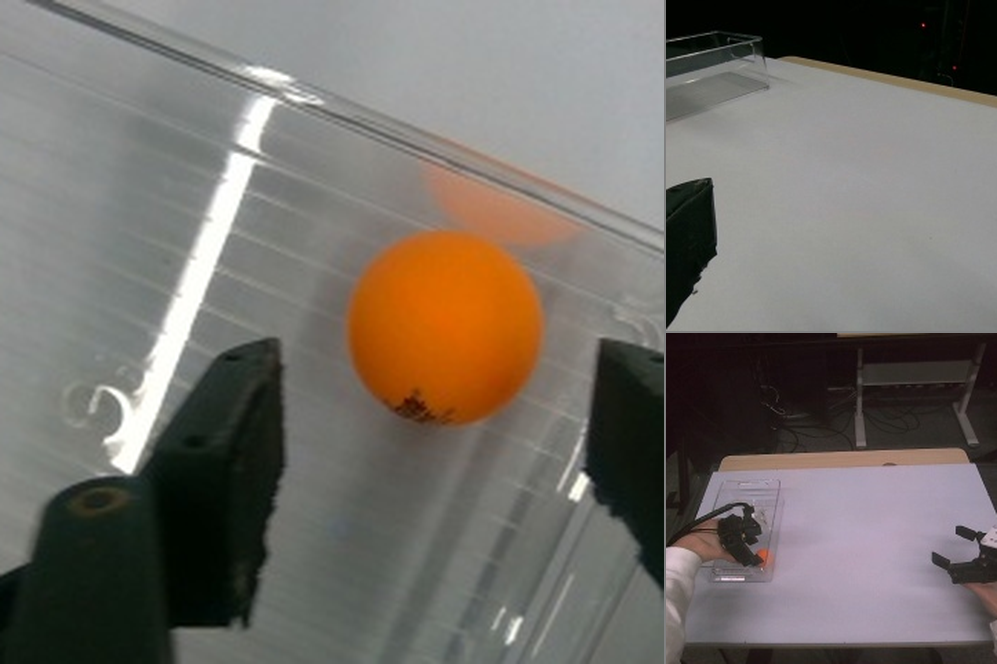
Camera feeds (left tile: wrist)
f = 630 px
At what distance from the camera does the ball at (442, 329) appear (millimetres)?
roughly 117 millimetres
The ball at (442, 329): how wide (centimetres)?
roughly 4.0 centimetres
